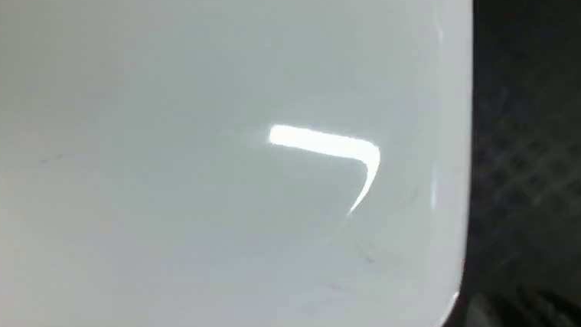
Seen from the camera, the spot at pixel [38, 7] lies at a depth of 30.1 cm.
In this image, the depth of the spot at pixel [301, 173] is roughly 28.6 cm.
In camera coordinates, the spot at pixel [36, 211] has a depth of 28.3 cm.
